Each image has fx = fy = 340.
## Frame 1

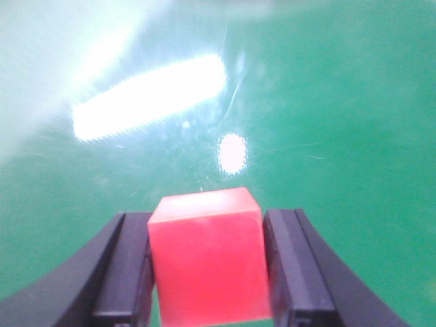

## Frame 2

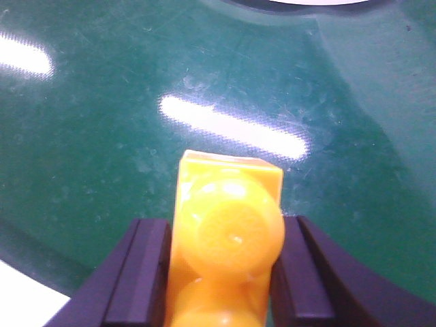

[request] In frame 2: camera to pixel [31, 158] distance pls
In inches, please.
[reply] 15.4 inches
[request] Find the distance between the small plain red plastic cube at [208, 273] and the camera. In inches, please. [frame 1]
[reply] 4.1 inches
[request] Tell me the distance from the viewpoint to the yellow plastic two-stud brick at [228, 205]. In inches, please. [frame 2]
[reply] 3.6 inches
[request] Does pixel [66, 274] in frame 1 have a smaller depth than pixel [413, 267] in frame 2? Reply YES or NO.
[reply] YES
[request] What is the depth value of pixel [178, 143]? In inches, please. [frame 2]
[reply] 16.4 inches
